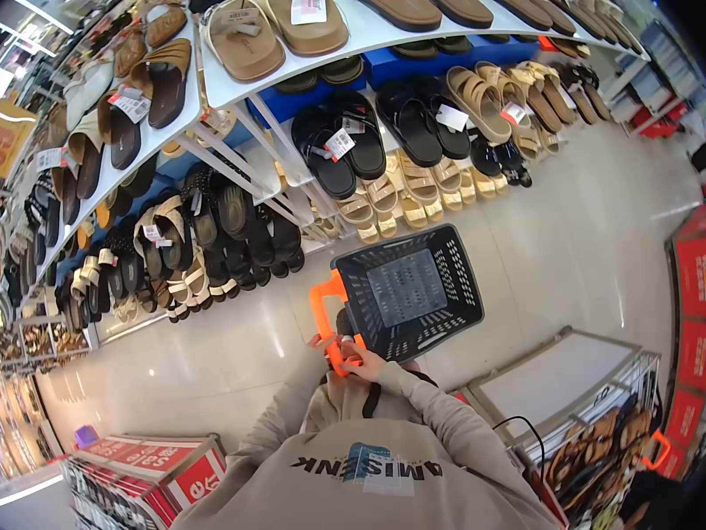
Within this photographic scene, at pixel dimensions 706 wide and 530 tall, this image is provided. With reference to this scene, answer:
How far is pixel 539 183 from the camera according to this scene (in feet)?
3.957

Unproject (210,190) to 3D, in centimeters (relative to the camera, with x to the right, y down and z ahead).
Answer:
(-33.4, -17.8, 56.4)

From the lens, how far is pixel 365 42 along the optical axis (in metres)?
0.265

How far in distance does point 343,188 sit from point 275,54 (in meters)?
0.327

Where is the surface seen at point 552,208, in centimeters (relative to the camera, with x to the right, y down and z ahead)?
(115.9, -33.0, 124.0)

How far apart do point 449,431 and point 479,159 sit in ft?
2.767

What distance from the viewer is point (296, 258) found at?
1.275m

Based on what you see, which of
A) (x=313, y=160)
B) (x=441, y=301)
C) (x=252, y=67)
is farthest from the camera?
(x=441, y=301)

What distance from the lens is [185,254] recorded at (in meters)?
0.589

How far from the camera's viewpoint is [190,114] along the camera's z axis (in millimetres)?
273

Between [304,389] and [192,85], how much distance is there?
568mm

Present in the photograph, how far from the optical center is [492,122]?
1.701 feet

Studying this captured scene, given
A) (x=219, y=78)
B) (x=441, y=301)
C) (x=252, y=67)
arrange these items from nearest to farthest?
1. (x=252, y=67)
2. (x=219, y=78)
3. (x=441, y=301)

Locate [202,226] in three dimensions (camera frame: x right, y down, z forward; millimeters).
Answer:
(-359, -94, 577)

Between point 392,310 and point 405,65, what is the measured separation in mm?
1076

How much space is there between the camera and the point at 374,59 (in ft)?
1.627

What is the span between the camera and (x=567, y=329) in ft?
4.030

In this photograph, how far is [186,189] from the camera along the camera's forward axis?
55.9 centimetres

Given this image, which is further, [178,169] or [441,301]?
[441,301]

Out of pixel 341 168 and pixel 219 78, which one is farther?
pixel 341 168

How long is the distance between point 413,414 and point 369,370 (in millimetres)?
134

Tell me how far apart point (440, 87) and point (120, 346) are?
2623 millimetres

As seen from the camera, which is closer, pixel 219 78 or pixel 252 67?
pixel 252 67
